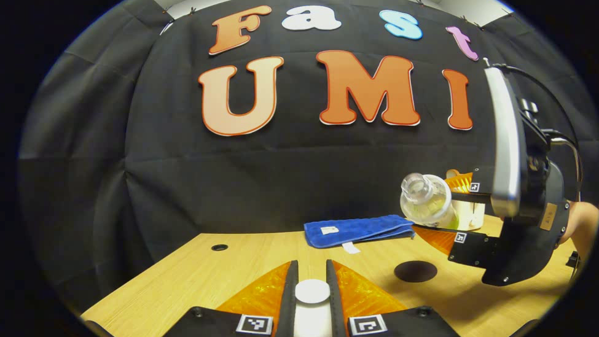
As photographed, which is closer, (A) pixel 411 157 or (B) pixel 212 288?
(B) pixel 212 288

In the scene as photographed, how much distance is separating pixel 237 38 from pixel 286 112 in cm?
43.5

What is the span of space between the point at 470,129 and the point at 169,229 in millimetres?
1282

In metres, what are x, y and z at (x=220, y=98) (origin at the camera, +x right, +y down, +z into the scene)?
(-0.277, -0.282, 0.614)

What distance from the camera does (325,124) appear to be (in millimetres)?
612

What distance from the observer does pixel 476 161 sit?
57.5 cm

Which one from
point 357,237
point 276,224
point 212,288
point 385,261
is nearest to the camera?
point 212,288

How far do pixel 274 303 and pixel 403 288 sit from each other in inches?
12.67

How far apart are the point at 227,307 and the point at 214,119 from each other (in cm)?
66.7

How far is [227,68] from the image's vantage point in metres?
0.600

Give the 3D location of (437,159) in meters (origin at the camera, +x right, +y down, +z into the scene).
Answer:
(0.499, -0.047, 0.590)

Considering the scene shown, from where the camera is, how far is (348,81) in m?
0.578

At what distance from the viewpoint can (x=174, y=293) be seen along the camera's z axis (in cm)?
25.5

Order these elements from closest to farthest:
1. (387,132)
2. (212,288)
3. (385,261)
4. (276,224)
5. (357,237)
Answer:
1. (212,288)
2. (385,261)
3. (357,237)
4. (387,132)
5. (276,224)

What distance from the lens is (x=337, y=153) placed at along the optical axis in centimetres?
62.1

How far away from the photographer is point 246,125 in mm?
623

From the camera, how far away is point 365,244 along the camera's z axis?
51.3cm

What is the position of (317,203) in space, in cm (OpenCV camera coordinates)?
(6.2, 13.4, 65.1)

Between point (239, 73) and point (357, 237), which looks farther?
point (239, 73)

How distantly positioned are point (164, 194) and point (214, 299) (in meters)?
0.509

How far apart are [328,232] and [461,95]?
2.616ft

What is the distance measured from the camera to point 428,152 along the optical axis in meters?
0.589

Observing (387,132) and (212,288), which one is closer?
(212,288)
